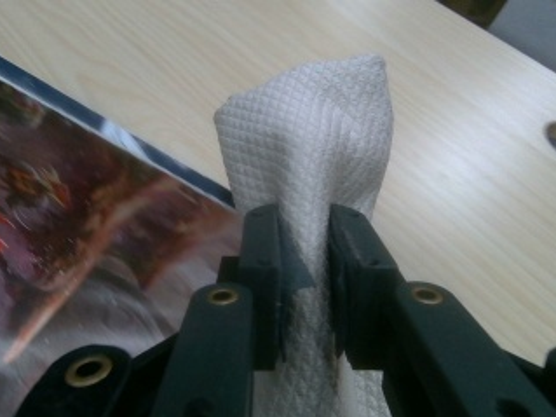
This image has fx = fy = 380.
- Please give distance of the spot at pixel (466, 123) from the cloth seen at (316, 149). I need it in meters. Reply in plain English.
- Going straight from the spot at pixel (466, 123) to the cloth seen at (316, 149) covers 0.249 meters.
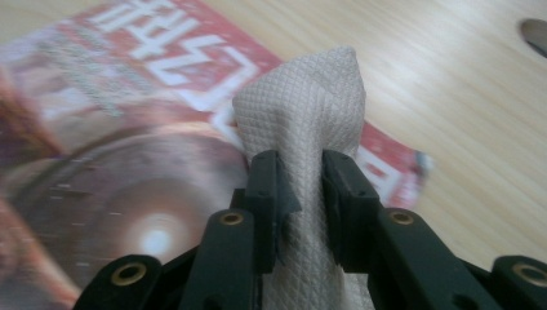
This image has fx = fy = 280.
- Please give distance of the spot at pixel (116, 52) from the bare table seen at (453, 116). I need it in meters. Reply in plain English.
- Going straight from the spot at pixel (116, 52) to the bare table seen at (453, 116) covers 0.184 meters.
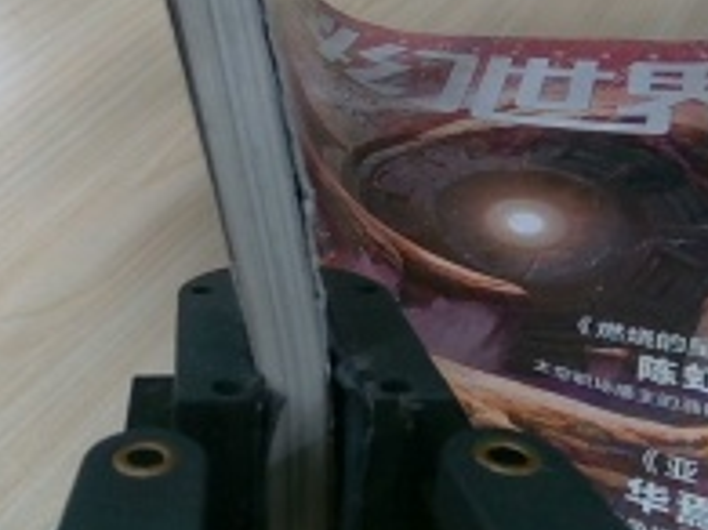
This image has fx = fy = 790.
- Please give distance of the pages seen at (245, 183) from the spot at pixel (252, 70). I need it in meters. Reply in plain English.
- Going straight from the pages seen at (245, 183) to the spot at pixel (252, 70) covers 0.011 meters.
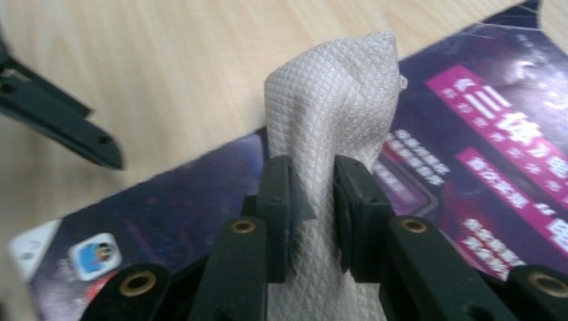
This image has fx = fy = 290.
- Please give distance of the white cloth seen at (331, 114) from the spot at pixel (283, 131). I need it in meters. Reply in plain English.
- Going straight from the white cloth seen at (331, 114) to the spot at pixel (283, 131) covers 0.016 meters.
